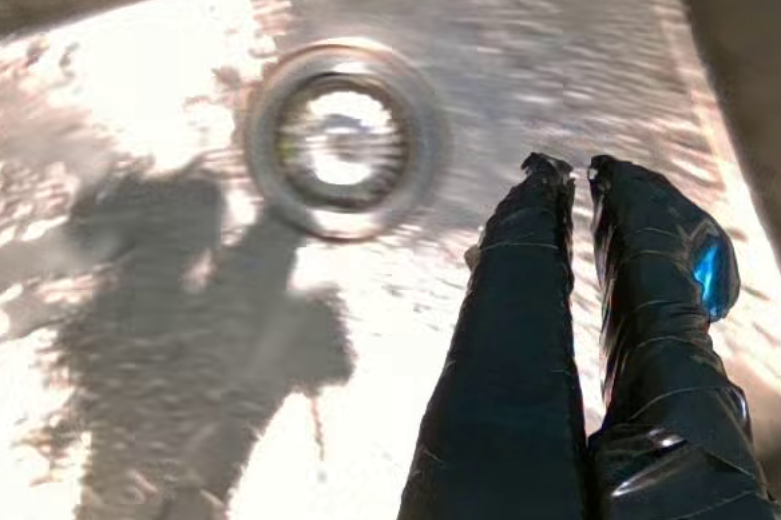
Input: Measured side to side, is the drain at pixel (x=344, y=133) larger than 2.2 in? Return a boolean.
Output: True
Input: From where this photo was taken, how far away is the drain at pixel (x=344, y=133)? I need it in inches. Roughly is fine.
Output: 20 in.
